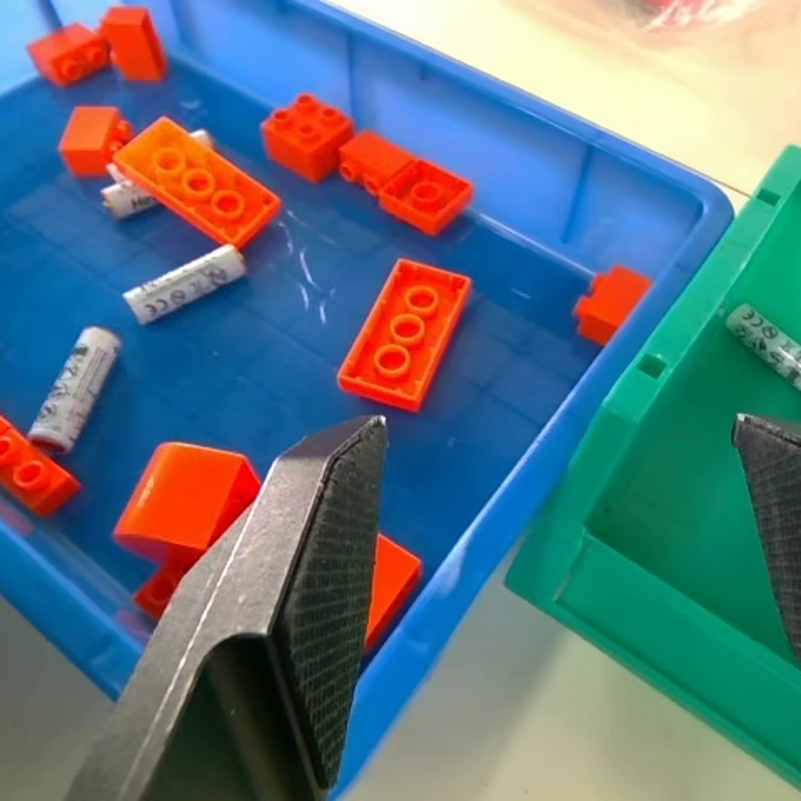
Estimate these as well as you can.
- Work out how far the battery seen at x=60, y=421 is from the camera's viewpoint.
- Approx. 21.4 cm.
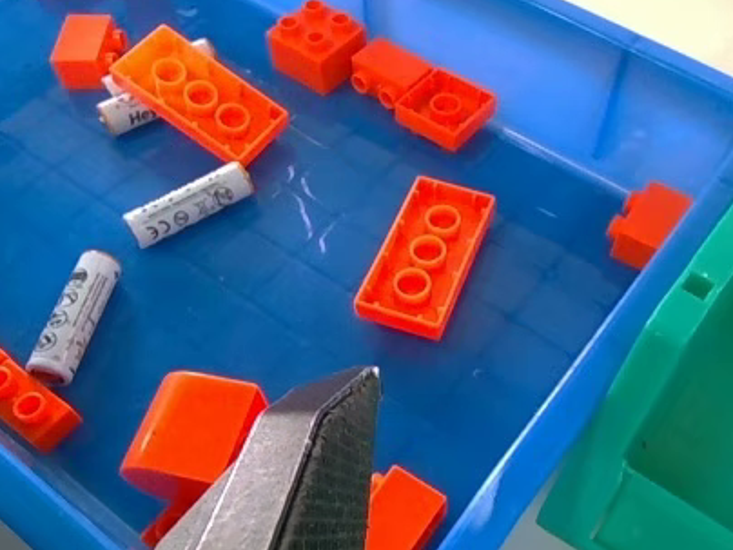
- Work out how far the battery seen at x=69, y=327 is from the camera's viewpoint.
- Approx. 22.0 cm.
